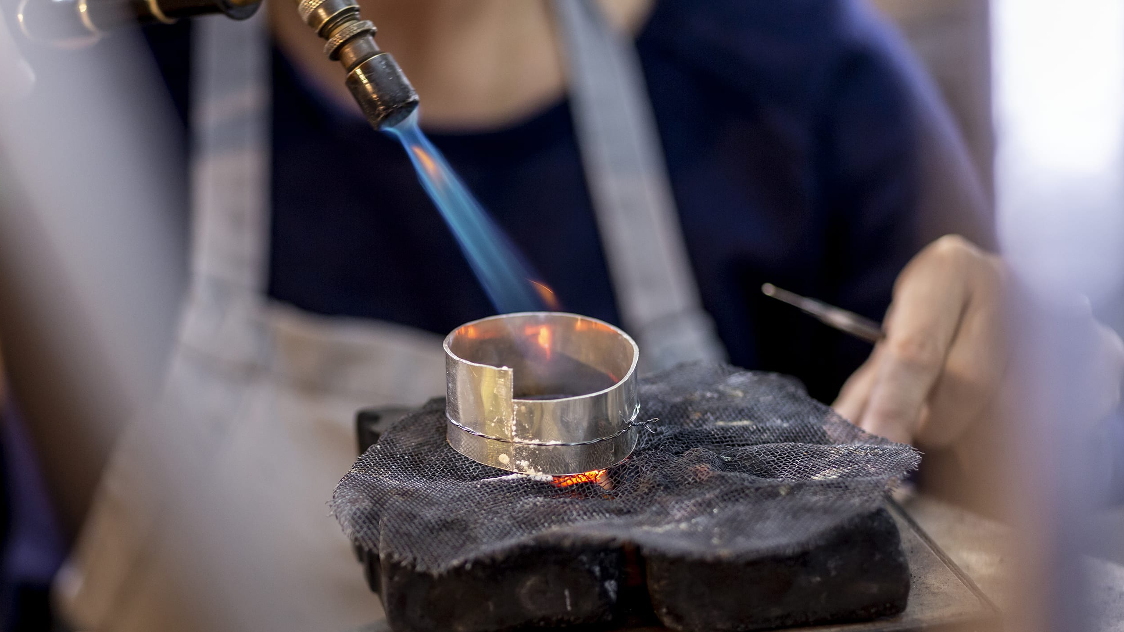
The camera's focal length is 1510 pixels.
**Question:** I need the length of the dark mesh fabric. (in mm)
**Answer:** The overall length of the dark mesh fabric works out to 184mm.

**Question:** Depth to the dark mesh fabric, please. (in mm)
**Answer:** Seen from the camera, the dark mesh fabric lies at a depth of 468mm.

**Question:** Not the length, the width: how wide is the metal tool in hand? (in mm)
**Answer:** For the metal tool in hand, the width is 8mm.

**Question:** need distance the charcoal soldering block near 786,582 to the metal tool in hand near 829,314
(in mm)
**Answer:** The charcoal soldering block near 786,582 and the metal tool in hand near 829,314 sit about 210mm from each other.

